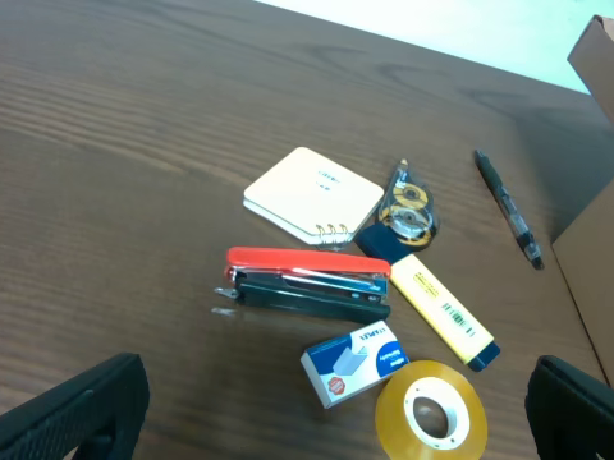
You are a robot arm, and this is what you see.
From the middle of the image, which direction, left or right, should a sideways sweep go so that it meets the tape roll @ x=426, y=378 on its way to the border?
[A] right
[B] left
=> [A] right
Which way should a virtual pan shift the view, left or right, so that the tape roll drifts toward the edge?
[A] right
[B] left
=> [B] left
